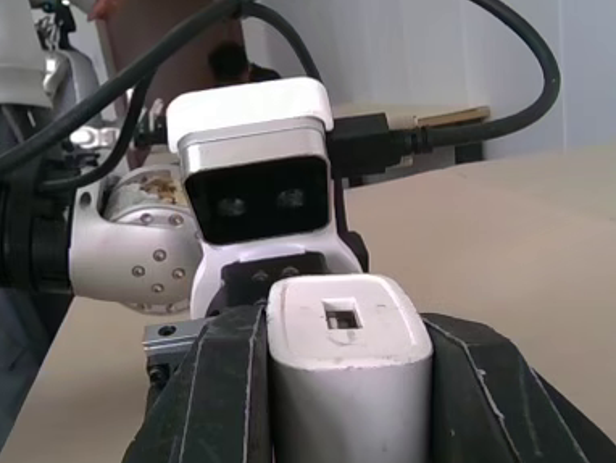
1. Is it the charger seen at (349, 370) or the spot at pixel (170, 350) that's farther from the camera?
The spot at pixel (170, 350).
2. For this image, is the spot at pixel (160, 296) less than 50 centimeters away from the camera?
Yes.
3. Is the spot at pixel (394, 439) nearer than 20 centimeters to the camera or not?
Yes.
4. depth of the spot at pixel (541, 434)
Approximately 6.3 centimeters.
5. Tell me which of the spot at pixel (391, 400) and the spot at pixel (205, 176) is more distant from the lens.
The spot at pixel (205, 176).
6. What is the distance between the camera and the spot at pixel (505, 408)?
Approximately 6.5 centimeters.
